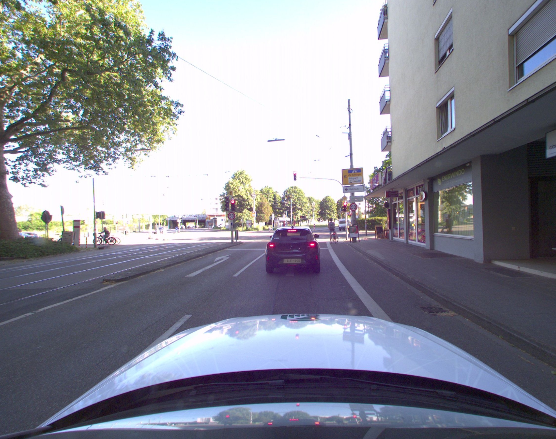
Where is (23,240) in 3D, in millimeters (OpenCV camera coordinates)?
(-15142, 1272, 15594)

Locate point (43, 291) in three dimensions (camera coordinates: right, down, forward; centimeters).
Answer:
(-550, 170, 610)

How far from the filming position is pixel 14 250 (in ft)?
47.2

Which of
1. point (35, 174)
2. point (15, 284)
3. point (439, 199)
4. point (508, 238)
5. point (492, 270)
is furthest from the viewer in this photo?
point (35, 174)

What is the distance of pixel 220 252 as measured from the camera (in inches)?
527

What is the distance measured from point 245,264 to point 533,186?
9478 mm

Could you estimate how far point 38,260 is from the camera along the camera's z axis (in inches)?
539

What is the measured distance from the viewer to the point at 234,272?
7.63 meters

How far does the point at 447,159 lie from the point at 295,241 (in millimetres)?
5337

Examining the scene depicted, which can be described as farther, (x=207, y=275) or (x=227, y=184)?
(x=227, y=184)

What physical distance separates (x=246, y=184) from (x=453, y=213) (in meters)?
53.4

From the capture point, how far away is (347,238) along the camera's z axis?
20.6 meters

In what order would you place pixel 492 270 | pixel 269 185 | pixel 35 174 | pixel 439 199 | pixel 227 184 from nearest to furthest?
pixel 492 270 < pixel 439 199 < pixel 35 174 < pixel 227 184 < pixel 269 185

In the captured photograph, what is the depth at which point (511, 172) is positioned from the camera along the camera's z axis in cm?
643

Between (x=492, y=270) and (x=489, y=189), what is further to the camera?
(x=489, y=189)

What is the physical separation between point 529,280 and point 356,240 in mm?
14545

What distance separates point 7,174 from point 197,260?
14.8m

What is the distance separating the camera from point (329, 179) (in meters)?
20.5

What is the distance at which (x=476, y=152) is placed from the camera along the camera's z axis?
634cm

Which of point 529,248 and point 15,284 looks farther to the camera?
point 15,284

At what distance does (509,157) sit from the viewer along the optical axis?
6460 mm

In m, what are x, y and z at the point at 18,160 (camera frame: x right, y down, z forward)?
(-18.91, -4.24, 19.24)

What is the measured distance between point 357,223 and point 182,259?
30.9m
